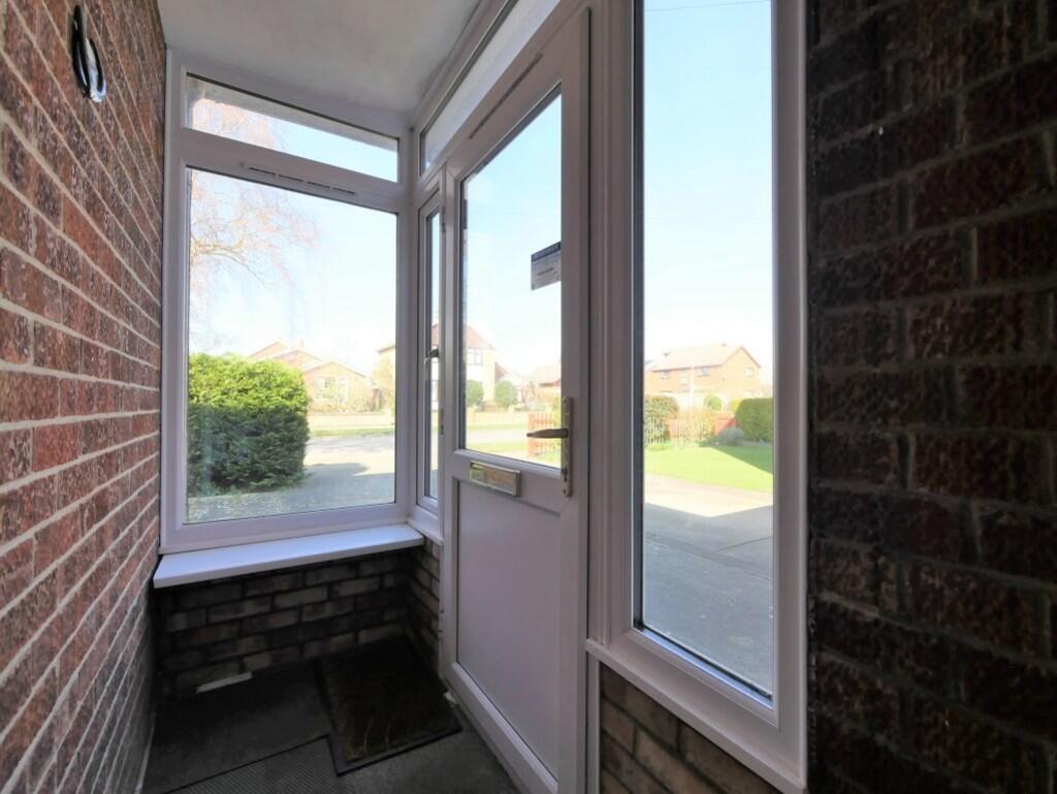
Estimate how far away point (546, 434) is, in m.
1.02
